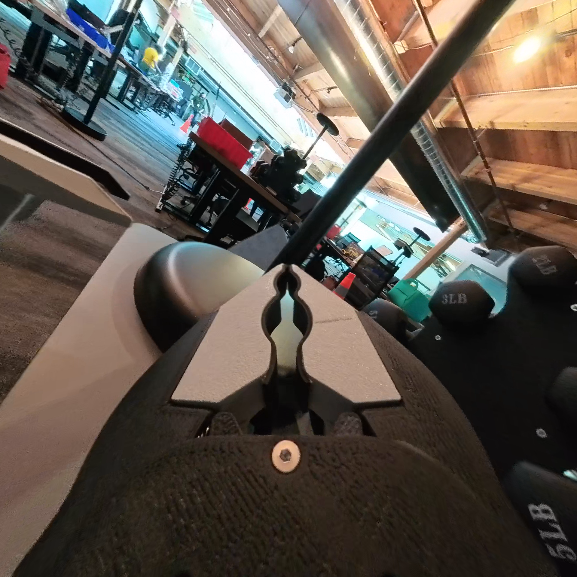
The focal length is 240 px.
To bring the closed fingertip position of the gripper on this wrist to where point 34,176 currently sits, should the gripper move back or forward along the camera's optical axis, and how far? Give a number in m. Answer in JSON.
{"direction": "back", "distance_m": 0.051}

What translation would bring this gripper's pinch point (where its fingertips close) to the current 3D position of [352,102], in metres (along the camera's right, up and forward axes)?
(0.984, 2.817, 3.539)

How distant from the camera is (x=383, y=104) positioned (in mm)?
3682

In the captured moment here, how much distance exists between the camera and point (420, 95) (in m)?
0.214

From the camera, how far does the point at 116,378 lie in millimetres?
151

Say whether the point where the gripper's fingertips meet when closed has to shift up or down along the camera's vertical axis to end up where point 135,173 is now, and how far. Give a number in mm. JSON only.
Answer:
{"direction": "up", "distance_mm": 1181}

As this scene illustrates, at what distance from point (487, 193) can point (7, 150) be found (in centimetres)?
632.3

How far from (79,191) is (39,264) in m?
1.267

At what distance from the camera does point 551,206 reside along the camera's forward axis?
3.966 meters

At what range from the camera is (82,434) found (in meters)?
0.121

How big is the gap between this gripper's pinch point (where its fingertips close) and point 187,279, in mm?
118

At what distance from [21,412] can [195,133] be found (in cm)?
140.3

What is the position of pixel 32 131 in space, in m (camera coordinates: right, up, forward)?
(-1.880, 1.150, 1.777)

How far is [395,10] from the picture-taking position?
2.922 meters

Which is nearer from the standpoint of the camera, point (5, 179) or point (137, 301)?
point (5, 179)

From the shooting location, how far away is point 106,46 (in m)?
2.746

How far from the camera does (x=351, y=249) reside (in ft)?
14.337

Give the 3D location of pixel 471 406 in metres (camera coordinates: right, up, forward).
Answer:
(0.211, -0.136, 0.279)

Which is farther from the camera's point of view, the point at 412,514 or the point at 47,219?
the point at 47,219

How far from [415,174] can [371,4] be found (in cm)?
246.4

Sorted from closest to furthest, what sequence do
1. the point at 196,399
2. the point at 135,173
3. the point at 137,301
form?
1. the point at 196,399
2. the point at 137,301
3. the point at 135,173

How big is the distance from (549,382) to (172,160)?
5.084 meters

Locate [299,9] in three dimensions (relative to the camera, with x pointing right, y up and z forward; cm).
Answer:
(13.4, 332.0, 288.3)

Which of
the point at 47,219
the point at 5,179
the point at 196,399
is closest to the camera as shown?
the point at 196,399

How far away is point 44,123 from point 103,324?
3.000 meters

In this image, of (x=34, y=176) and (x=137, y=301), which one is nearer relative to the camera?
(x=34, y=176)

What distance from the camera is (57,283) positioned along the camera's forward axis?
97.0 cm
